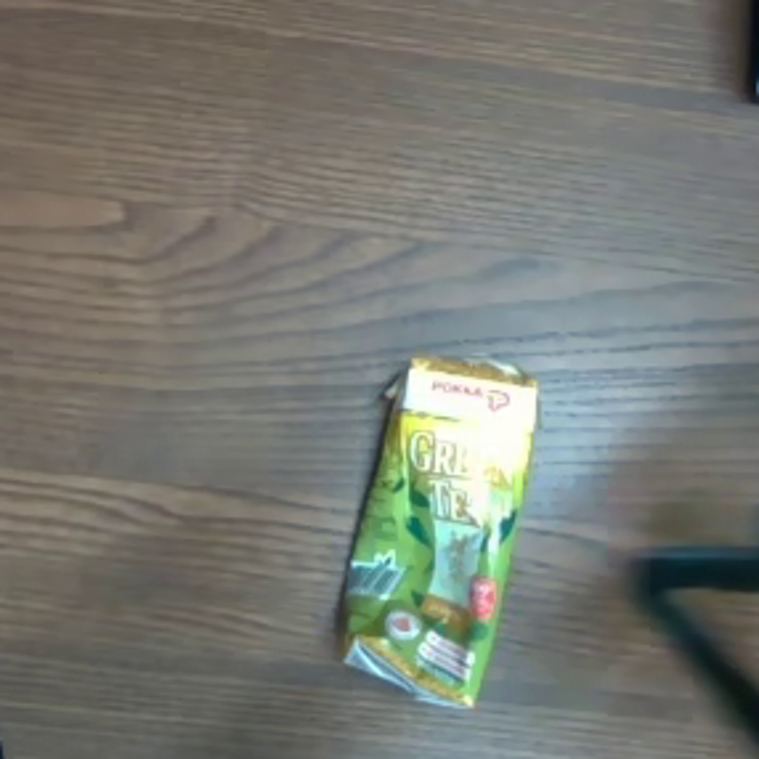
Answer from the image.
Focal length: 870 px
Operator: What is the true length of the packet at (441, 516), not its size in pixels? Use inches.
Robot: About 5.2 in.
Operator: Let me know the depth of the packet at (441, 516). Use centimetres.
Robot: I'd say 33.9 cm.
